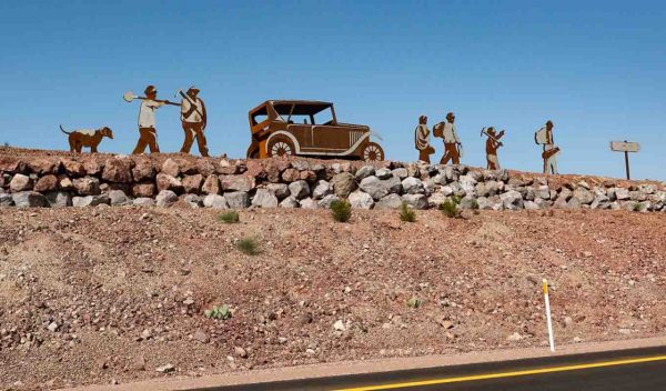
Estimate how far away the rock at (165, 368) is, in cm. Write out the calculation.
Edges: (156, 371), (174, 366)
Actual size ≈ 35.4 cm
Apparent size = √((174 - 156)² + (371 - 366)²) = 19 px
Focal length ≈ 620 px
Distance from the camera = focal length × actual size / apparent size = 620 × 35.4 / 19 = 1155.2 cm
